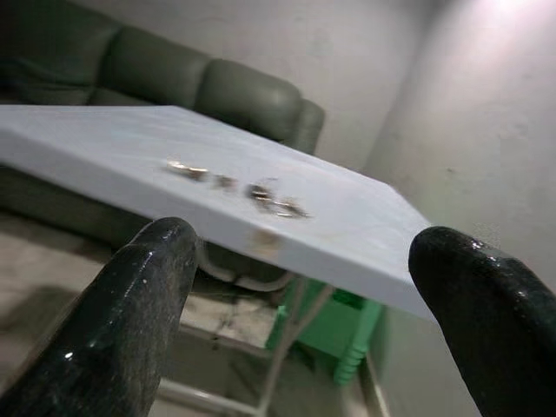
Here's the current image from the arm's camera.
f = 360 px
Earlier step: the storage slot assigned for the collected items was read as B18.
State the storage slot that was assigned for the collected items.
B18

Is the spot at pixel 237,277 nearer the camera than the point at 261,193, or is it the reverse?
the point at 261,193

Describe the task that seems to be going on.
The gripper seems to be approaching the small metallic items on the tabletop to pick them up.

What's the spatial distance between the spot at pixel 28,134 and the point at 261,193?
30.2 centimetres

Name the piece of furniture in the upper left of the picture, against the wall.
dark green sofa

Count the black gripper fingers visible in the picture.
There are two black gripper fingers.

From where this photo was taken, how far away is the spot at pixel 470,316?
7.7 centimetres

